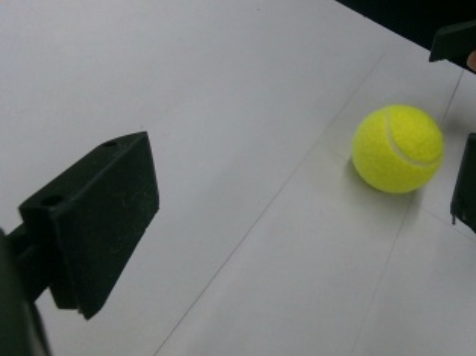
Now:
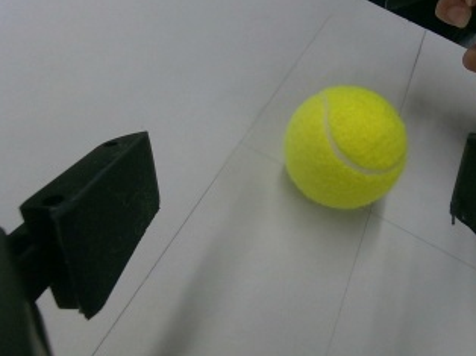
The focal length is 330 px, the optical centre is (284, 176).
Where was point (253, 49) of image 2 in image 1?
[326, 76]
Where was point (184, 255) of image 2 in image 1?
[280, 211]
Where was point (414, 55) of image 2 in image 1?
[453, 89]
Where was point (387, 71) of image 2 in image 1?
[429, 100]
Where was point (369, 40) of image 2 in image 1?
[415, 74]
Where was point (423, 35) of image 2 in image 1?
[462, 73]
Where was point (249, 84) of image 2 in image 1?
[322, 101]
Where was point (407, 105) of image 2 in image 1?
[444, 127]
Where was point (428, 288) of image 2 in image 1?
[453, 260]
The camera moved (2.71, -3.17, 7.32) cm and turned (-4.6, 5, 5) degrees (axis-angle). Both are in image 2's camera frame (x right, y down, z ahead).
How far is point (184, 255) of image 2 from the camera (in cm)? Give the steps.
Same point in image 1: (280, 211)
Lens distortion: small
Without the rotation = (280, 211) rotated by (4.6, -5, -5) degrees = (253, 186)
Parallax in x = 253 - 184 = 69 px
Pixels from centre = 253 - 284 = -31 px
Depth = (focal length * move right - pixels from centre * move ahead) / parallax = (330 * 2.71 - (-31) * 7.32) / 69 = (894.3 - (-226.92)) / 69 = 1121.22 / 69 = 16.2 cm
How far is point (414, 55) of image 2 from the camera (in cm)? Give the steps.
Same point in image 1: (453, 89)
Lens distortion: small
Without the rotation = (453, 89) rotated by (4.6, -5, -5) degrees = (413, 51)
Parallax in y = 51 - 55 = -4 px, too small to triangulate
Depth ~ 31.7 cm
